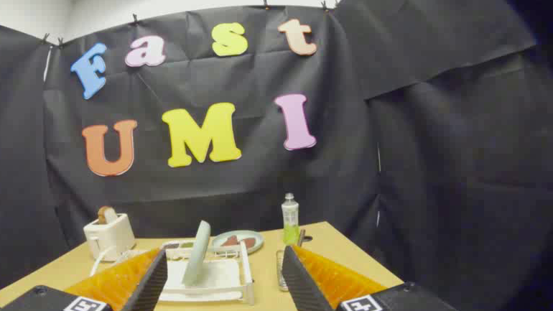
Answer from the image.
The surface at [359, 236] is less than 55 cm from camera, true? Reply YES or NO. NO
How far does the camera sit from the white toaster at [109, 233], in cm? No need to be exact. About 60 cm
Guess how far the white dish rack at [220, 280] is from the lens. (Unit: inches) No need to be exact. About 21 in
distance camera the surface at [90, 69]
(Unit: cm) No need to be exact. About 86 cm
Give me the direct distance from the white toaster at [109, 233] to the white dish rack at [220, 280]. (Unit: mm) About 432 mm
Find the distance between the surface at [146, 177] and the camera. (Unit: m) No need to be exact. About 0.96 m
